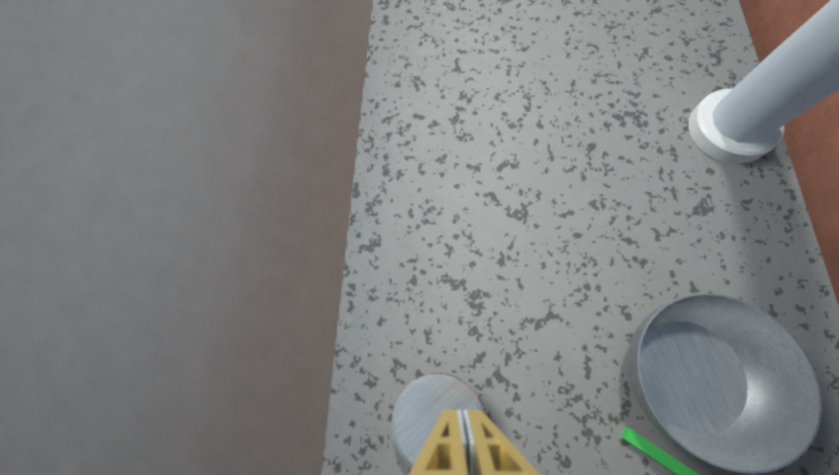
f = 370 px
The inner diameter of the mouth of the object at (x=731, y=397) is 13.6 cm.
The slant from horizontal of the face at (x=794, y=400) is 78°.
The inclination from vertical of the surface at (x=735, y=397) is 90°.
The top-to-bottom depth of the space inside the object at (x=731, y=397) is 5.0 cm.
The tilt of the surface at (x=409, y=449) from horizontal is 1°.
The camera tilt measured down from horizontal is 70°.
